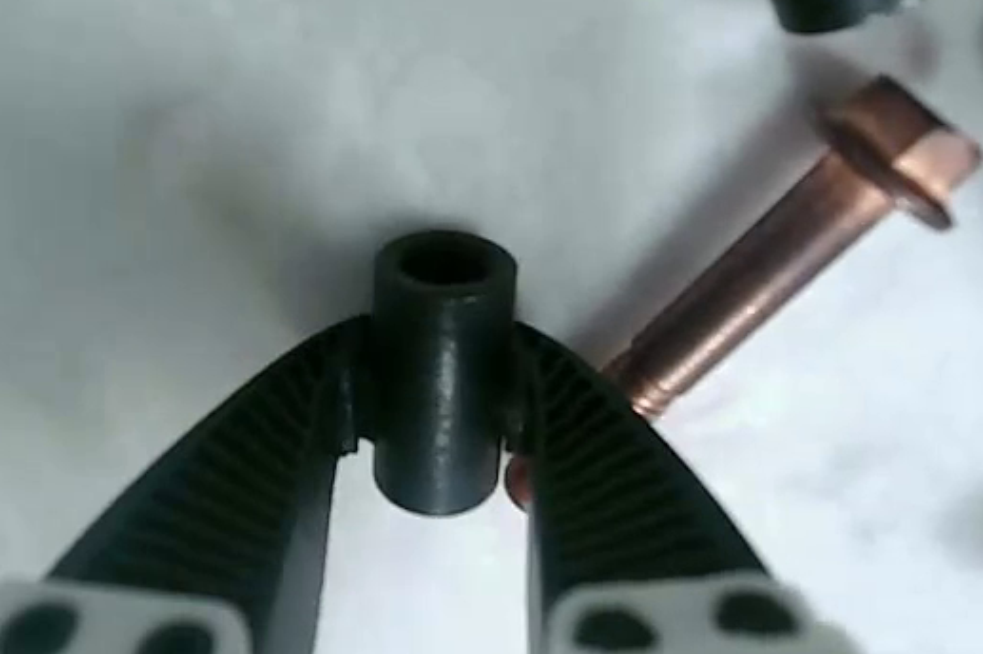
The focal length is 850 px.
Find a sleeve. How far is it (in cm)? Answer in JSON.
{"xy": [442, 326], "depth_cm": 12.1}
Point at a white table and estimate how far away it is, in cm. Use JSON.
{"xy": [128, 59], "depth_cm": 13.6}
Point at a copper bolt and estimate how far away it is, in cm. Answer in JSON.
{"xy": [793, 259], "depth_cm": 12.8}
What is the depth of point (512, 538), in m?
0.174
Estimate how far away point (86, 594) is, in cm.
7.7
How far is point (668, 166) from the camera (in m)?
0.138
